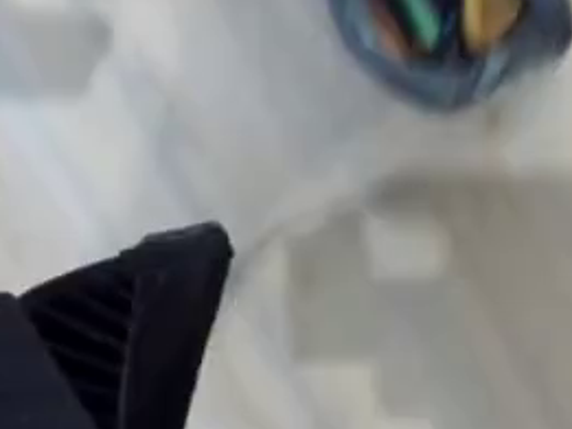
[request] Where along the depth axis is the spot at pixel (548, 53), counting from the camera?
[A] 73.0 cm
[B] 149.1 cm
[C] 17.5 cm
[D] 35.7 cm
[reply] D
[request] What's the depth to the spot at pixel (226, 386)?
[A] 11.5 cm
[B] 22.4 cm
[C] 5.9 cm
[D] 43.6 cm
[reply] D
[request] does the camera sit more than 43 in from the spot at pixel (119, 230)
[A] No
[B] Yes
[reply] A
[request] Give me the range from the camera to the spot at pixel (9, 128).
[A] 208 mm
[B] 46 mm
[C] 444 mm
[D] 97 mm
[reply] C
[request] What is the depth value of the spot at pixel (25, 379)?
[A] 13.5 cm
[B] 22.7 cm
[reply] A
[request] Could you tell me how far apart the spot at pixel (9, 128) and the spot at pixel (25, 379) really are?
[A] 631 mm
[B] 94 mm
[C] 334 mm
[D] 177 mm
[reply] C
